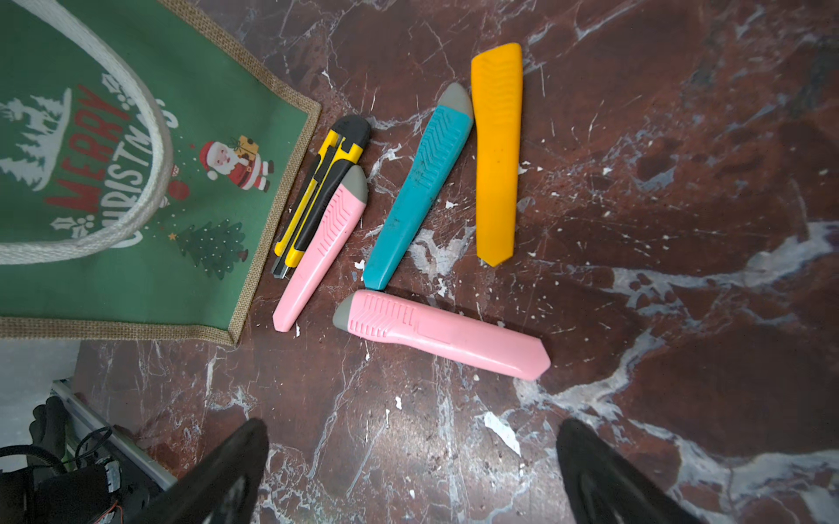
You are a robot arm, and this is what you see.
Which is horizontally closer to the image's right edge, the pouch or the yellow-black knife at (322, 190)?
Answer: the yellow-black knife
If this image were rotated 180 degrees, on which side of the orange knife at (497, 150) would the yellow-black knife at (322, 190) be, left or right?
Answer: right
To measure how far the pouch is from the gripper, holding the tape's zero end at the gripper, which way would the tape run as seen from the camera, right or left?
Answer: left
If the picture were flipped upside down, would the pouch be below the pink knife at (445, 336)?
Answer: yes
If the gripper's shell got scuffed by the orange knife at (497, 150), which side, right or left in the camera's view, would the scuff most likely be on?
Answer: right
